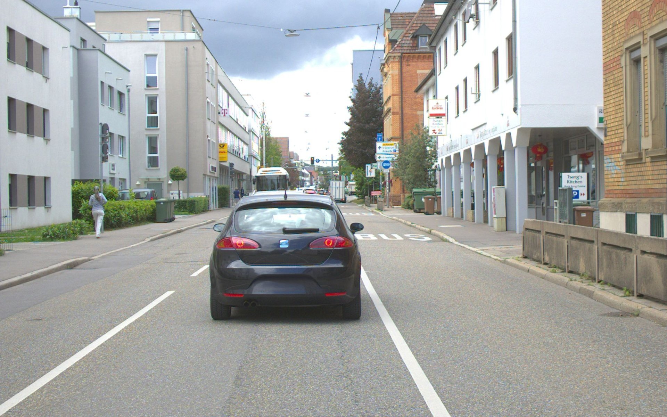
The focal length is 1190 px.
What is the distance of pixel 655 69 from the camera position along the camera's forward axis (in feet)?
68.9

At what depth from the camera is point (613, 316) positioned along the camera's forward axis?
1455 centimetres

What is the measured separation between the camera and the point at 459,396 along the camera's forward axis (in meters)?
8.79

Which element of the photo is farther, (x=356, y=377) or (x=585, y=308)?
(x=585, y=308)

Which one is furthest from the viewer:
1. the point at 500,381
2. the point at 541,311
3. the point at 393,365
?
the point at 541,311

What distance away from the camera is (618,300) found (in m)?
15.6

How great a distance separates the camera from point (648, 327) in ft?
43.8

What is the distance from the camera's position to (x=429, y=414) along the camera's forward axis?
8.13 meters

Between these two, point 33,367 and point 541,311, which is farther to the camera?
point 541,311

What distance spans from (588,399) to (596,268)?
979 cm

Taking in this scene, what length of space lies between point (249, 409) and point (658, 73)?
14750 millimetres

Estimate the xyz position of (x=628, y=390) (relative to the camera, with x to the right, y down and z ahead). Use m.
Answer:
(2.28, 1.42, 9.14)

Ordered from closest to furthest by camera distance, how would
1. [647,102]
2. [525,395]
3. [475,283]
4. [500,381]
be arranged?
[525,395] → [500,381] → [475,283] → [647,102]

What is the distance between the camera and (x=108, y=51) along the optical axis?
2627 inches

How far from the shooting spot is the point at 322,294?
1275 centimetres

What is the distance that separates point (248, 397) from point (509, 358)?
10.3ft

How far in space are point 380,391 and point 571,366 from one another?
2.14 m

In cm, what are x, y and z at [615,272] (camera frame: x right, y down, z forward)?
(409, 97, 1712)

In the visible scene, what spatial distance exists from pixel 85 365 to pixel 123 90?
2480 inches

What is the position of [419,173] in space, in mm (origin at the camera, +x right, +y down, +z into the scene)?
(5419, -1847, 72997)

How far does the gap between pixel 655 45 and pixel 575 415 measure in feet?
45.9

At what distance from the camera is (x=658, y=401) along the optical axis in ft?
28.4

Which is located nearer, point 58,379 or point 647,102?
point 58,379
